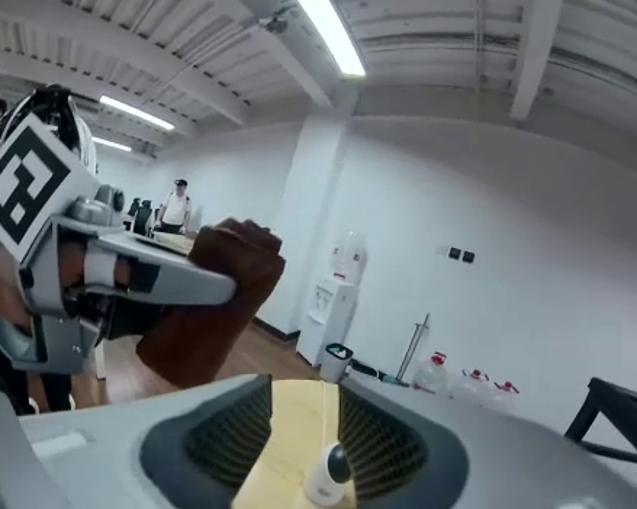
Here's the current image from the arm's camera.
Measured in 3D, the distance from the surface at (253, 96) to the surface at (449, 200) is 288.0 cm.
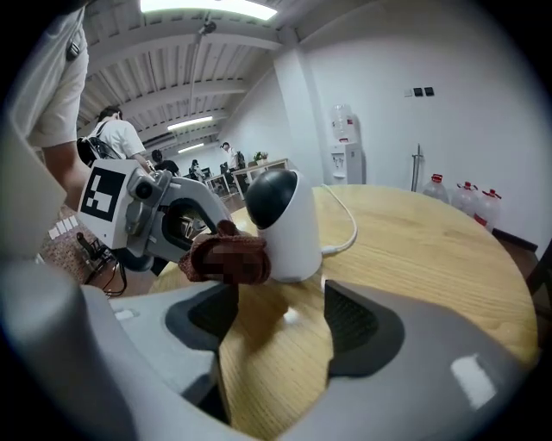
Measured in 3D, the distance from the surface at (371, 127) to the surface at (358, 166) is 50.7 cm.
